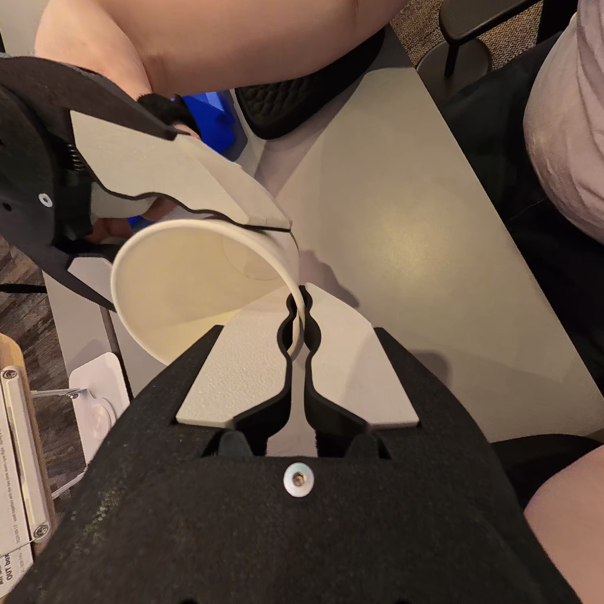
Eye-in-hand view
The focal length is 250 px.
### How far back from the lens is the surface at (521, 173)?
33 centimetres

### How far back from the lens is the surface at (444, 234)?
26 centimetres

### How far back from the lens is the surface at (291, 21)?
20 centimetres

### How far back from the lens is the surface at (144, 168)?
10 centimetres

### How far back from the lens is the surface at (230, 167)?
11 centimetres

### How far back from the lens is the surface at (600, 151)?
23 centimetres

